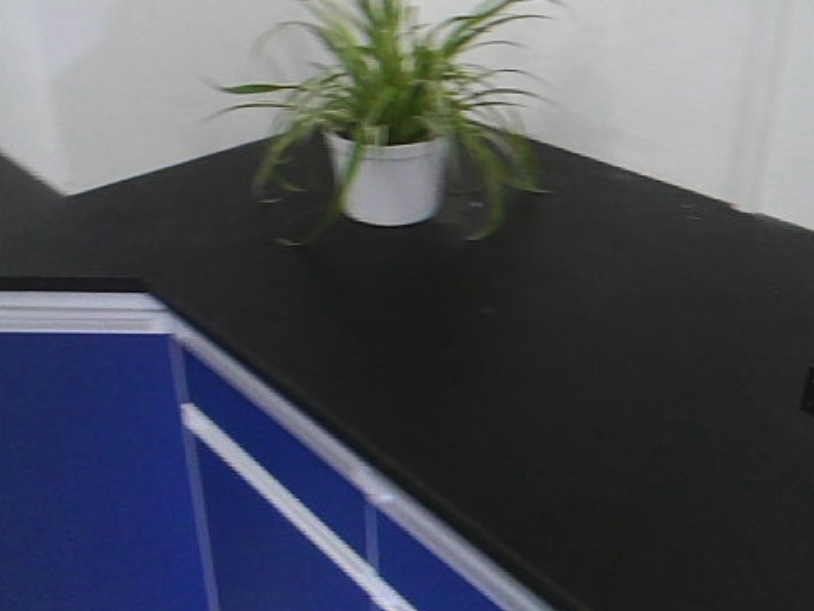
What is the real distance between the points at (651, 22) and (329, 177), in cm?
53.9
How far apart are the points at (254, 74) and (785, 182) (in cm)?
87.6
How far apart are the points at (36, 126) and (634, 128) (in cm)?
90.3
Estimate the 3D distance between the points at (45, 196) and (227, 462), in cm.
52.3
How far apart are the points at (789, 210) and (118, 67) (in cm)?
101.9
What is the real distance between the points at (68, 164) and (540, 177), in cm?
73.2
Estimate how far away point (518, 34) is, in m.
1.429
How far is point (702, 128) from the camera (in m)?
1.241
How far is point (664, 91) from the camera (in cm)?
126.7
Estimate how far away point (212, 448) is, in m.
1.107
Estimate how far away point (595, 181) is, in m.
1.347
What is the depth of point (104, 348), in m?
1.144
